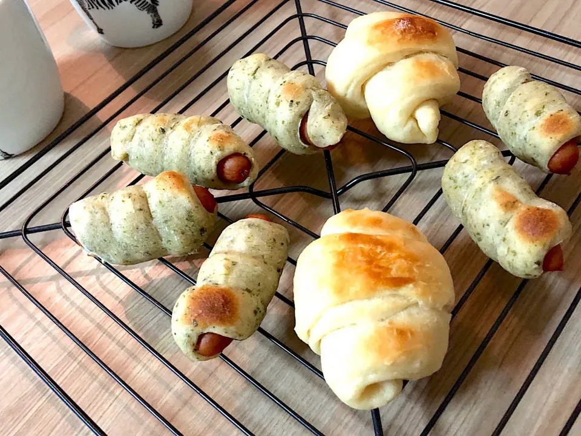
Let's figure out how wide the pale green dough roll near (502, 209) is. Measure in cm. Roughly 4 cm.
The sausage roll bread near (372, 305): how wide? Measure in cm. Close to 7 cm.
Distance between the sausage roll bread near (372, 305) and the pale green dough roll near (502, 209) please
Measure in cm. About 8 cm apart.
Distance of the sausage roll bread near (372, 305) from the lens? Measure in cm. I'd estimate 35 cm.
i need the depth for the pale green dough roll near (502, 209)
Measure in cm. The pale green dough roll near (502, 209) sits about 37 cm away.
